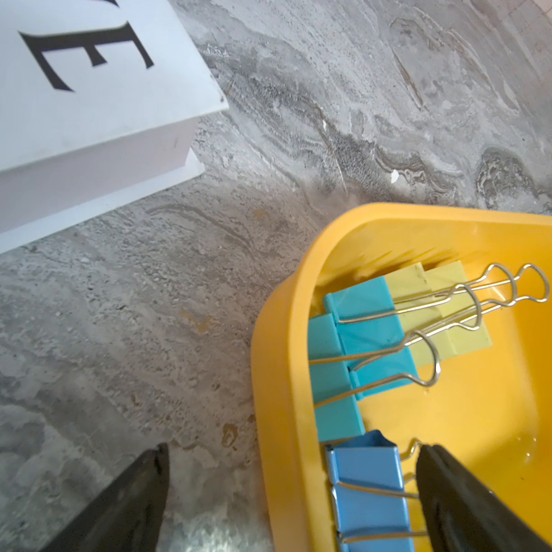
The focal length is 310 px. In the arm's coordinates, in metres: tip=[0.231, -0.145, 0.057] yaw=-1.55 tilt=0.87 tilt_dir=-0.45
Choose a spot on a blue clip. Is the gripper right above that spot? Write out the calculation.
Blue clip: at (339, 418)
Spot straight below the gripper: (295, 453)
Offset right in the image ≈ 0.032 m
Offset up in the image ≈ 0.004 m
Image right, in the arm's axes = (cos(yaw), sin(yaw)) = (cos(-1.55), sin(-1.55)) = (0.021, -1.000)
Image up, in the arm's axes = (-sin(yaw), cos(yaw)) = (1.000, 0.021)
Move = offset right * image right + offset up * image up = 0.032 * (0.021, -1.000) + 0.004 * (1.000, 0.021) = (0.005, -0.032) m
Target = tip + move = (0.231, -0.145) + (0.005, -0.032) = (0.236, -0.177) m
Length of the move = sqrt(0.005^2 + (-0.032)^2) = 0.032 m
Lined up (within 0.02 m)? 0.032 >= 0.02, so no
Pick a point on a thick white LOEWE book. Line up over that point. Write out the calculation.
Thick white LOEWE book: at (32, 108)
Spot straight below the gripper: (295, 453)
Offset right in the image ≈ -0.080 m
Offset up in the image ≈ 0.086 m
Image right, in the arm's axes = (cos(yaw), sin(yaw)) = (cos(-1.55), sin(-1.55)) = (0.021, -1.000)
Image up, in the arm's axes = (-sin(yaw), cos(yaw)) = (1.000, 0.021)
Move = offset right * image right + offset up * image up = -0.080 * (0.021, -1.000) + 0.086 * (1.000, 0.021) = (0.084, 0.082) m
Target = tip + move = (0.231, -0.145) + (0.084, 0.082) = (0.315, -0.063) m
Length of the move = sqrt(0.084^2 + 0.082^2) = 0.117 m
Already lined up (within 0.02 m)? 0.117 >= 0.02, so no
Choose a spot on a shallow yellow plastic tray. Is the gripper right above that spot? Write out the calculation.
Shallow yellow plastic tray: at (535, 407)
Spot straight below the gripper: (295, 453)
Offset right in the image ≈ 0.217 m
Offset up in the image ≈ -0.002 m
Image right, in the arm's axes = (cos(yaw), sin(yaw)) = (cos(-1.55), sin(-1.55)) = (0.021, -1.000)
Image up, in the arm's axes = (-sin(yaw), cos(yaw)) = (1.000, 0.021)
Move = offset right * image right + offset up * image up = 0.217 * (0.021, -1.000) + (-0.002) * (1.000, 0.021) = (0.003, -0.217) m
Target = tip + move = (0.231, -0.145) + (0.003, -0.217) = (0.234, -0.362) m
Length of the move = sqrt(0.003^2 + (-0.217)^2) = 0.217 m
Lined up (within 0.02 m)? 0.217 >= 0.02, so no
